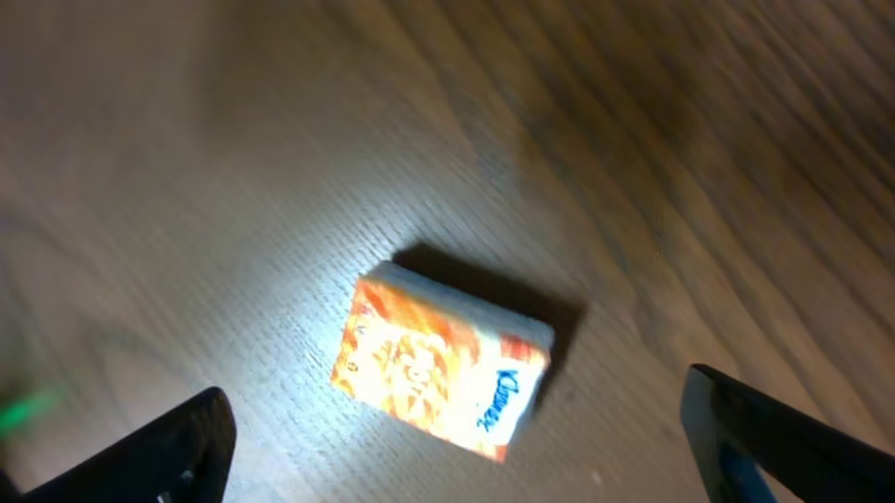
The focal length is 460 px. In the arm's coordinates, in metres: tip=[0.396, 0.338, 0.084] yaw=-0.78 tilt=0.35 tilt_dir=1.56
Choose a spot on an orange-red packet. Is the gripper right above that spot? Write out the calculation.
Orange-red packet: at (442, 361)
Where the gripper would land: (495, 309)
Error right in the picture ≈ -0.016 m
Error up in the picture ≈ -0.018 m
Picture right, in the arm's axes = (cos(yaw), sin(yaw)) = (cos(-0.78), sin(-0.78)) = (0.711, -0.703)
Picture up, in the arm's axes = (-sin(yaw), cos(yaw)) = (0.703, 0.711)
Move = error right × picture right + error up × picture up = -0.016 × (0.711, -0.703) + (-0.018) × (0.703, 0.711) = (-0.024, -0.002) m
New position = tip + move = (0.396, 0.338) + (-0.024, -0.002) = (0.372, 0.336) m
Length of the move = √((-0.024)² + (-0.002)²) = 0.024 m
Lined up (within 0.02 m)? 0.024 ≥ 0.02, so no
